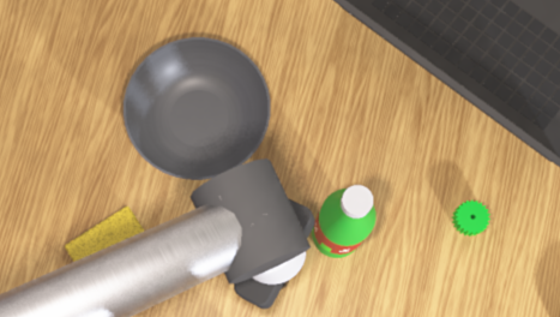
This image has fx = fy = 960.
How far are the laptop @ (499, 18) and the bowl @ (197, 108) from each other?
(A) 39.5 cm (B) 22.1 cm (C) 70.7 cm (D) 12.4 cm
(A)
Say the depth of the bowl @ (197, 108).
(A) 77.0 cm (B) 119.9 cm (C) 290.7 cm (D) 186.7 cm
(B)
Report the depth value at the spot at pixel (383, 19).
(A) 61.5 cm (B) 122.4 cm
(B)
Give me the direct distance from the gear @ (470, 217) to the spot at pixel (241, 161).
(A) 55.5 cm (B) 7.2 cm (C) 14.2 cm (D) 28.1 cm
(D)
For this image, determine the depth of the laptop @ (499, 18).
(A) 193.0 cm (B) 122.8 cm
(B)
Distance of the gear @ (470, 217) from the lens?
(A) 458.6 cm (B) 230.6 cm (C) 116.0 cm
(C)
